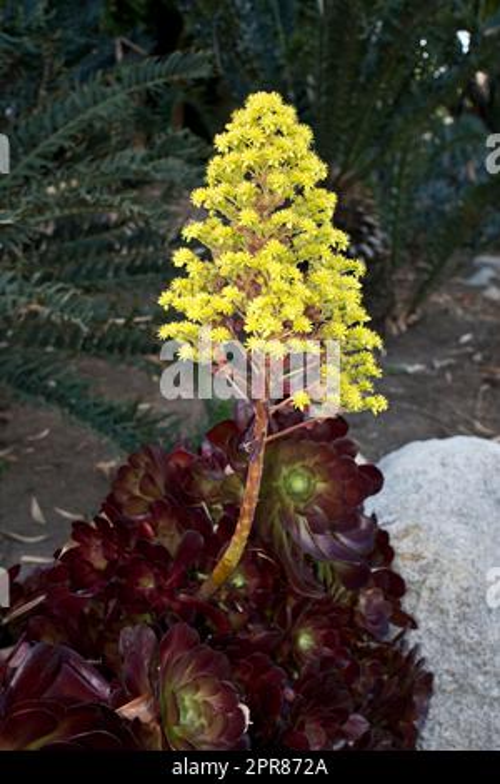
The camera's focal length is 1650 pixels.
How long is the green stem at (245,506) please, in feet? Tell me briefly.
Answer: I make the green stem at (245,506) about 0.6 feet.
What is the real-world size of the dark red succulent rosette at (319,501) at its longest, in feet? Tell me briefly.
Answer: About 0.6 feet, I think.
What's the length of the vector from the dark red succulent rosette at (319,501) to the green stem at (245,506), in feet? Tell me briefly.
Answer: I'd say 0.4 feet.
